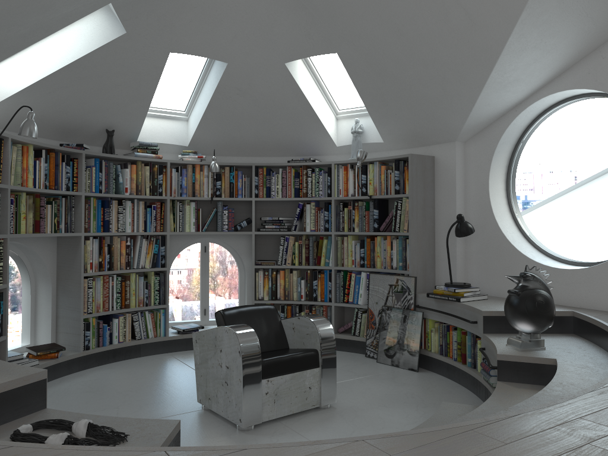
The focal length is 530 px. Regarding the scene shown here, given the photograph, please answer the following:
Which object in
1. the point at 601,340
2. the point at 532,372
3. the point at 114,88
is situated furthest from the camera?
the point at 114,88

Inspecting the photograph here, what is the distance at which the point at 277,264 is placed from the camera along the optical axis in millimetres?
5920

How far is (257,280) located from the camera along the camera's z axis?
233 inches

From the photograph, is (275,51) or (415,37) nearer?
(415,37)

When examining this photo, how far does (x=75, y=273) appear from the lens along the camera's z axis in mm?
4937

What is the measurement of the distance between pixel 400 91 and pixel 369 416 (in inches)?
111

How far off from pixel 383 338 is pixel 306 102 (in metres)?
2.52

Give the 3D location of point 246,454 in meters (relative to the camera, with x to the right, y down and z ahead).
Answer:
(-0.16, 0.69, 1.50)

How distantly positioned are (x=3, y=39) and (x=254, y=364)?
8.50 ft

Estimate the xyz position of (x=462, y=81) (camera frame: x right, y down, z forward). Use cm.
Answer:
(131, -108, 434)

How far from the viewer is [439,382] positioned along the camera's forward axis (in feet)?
14.9

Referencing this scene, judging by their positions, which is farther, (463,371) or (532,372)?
(463,371)

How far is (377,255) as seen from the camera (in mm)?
5498

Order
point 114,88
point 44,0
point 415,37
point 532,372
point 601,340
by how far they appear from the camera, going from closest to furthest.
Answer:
point 44,0, point 532,372, point 601,340, point 415,37, point 114,88

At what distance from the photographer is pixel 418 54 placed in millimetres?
4308

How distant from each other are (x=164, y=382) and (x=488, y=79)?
3685mm

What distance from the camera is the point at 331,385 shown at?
388 cm

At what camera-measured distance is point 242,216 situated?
6200mm

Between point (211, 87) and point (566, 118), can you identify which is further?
point (566, 118)

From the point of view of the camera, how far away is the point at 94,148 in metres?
5.44

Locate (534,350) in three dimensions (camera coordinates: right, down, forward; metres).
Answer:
(1.52, 0.91, 3.47)

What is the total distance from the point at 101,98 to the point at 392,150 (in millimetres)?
2989

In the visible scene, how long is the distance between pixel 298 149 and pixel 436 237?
1899mm
